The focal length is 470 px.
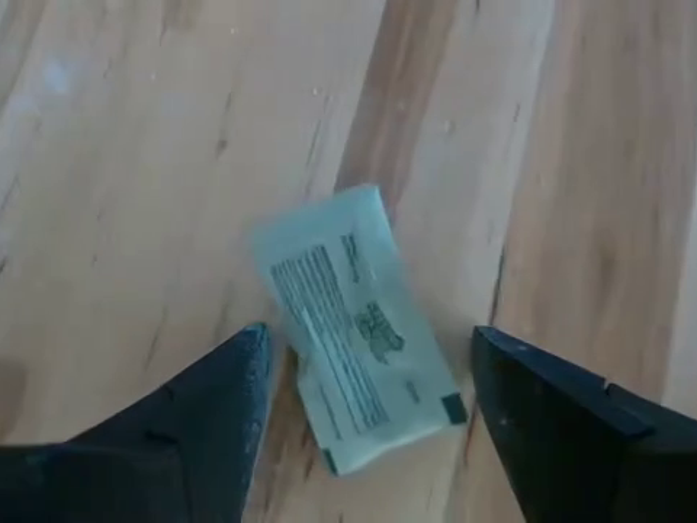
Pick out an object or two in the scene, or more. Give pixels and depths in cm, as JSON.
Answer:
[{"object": "single pale green-and-white packet", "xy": [357, 327], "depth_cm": 10.7}]

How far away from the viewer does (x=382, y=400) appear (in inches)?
4.19

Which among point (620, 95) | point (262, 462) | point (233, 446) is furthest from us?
point (620, 95)

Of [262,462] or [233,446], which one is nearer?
[233,446]

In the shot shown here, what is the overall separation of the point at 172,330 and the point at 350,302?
42 mm

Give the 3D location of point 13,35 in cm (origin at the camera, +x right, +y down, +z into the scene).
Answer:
(-8.6, -5.8, 11.7)

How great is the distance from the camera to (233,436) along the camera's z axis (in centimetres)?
7.9

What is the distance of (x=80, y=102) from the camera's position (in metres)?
0.12

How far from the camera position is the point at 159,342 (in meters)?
0.11

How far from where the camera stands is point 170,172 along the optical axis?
11.4 cm

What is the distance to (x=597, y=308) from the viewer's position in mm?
115

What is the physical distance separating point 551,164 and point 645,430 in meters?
0.08

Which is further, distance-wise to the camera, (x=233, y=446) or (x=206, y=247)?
(x=206, y=247)

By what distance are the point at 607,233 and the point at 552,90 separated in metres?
0.04

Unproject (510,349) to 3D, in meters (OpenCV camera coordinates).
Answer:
(0.031, 0.017, 0.092)

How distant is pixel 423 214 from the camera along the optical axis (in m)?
0.12

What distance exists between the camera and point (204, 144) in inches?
4.55

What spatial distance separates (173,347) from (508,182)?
9.0 centimetres
